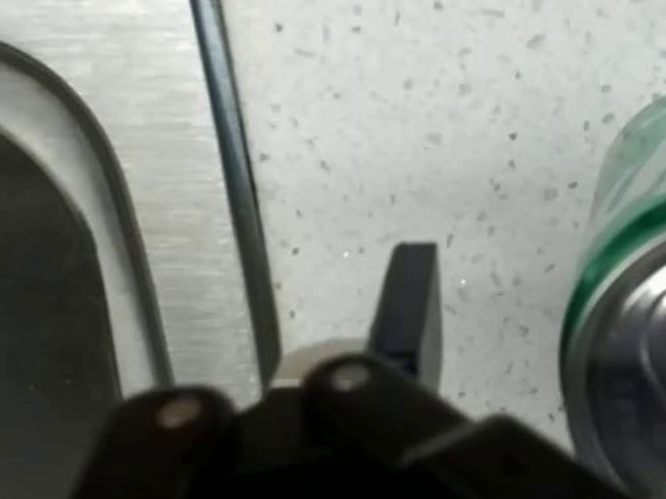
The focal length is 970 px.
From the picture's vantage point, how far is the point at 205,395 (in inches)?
4.57

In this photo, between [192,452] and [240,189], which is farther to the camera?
[240,189]

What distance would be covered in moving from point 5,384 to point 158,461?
1.250 feet

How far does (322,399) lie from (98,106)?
164 mm

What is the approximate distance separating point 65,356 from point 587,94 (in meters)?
0.298

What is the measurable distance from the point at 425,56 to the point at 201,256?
0.080 meters

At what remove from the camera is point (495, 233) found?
0.235m

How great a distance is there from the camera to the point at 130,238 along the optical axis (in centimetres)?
26.7

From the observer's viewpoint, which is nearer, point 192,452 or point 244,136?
point 192,452

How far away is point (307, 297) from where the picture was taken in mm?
257

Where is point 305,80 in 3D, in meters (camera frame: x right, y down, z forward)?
(-0.007, -0.042, 0.239)

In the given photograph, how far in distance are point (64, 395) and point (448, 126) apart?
0.918 feet

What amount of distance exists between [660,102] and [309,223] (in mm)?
94

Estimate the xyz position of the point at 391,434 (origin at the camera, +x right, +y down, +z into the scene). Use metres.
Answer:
(0.006, 0.019, 0.105)

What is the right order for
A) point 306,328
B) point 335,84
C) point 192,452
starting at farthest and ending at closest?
point 306,328 → point 335,84 → point 192,452

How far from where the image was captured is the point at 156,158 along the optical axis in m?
0.257

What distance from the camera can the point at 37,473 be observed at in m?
0.476

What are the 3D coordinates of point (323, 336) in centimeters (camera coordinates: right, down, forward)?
(-0.2, 2.2, 25.9)

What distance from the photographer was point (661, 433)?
129 millimetres

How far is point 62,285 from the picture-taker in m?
0.437

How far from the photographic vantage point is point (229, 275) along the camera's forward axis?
26.1cm

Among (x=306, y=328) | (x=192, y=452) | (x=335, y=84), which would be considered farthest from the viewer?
(x=306, y=328)
